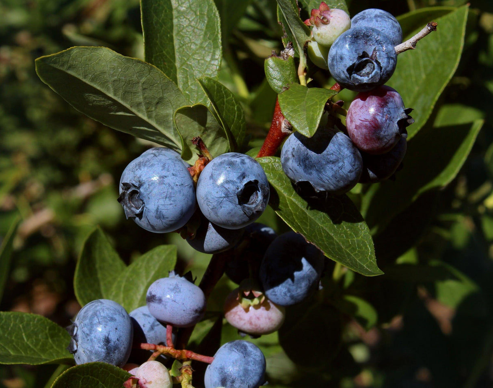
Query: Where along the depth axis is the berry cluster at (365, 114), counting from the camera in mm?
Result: 122 millimetres
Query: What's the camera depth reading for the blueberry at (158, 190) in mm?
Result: 122 millimetres
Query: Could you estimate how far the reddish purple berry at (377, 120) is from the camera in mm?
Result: 121 millimetres
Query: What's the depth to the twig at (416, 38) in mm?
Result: 122 millimetres
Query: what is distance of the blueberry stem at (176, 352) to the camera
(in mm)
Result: 138 millimetres
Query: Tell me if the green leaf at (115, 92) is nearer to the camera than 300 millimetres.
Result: Yes
